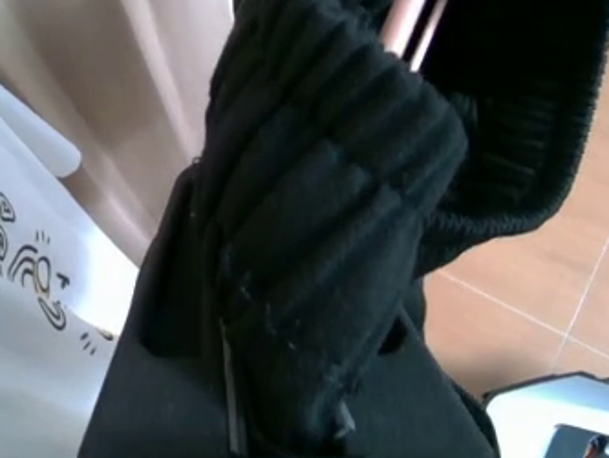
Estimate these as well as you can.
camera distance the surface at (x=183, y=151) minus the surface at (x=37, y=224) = 47.5 centimeters
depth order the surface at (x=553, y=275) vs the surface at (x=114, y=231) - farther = The surface at (x=553, y=275)
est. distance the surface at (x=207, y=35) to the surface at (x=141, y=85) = 21.9 centimeters
